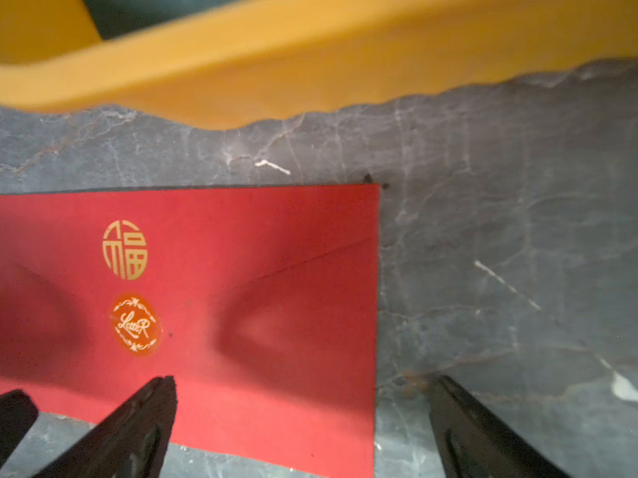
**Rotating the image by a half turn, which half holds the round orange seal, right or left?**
right

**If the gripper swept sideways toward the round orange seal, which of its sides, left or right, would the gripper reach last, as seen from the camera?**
left

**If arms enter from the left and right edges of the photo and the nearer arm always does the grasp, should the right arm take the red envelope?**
no

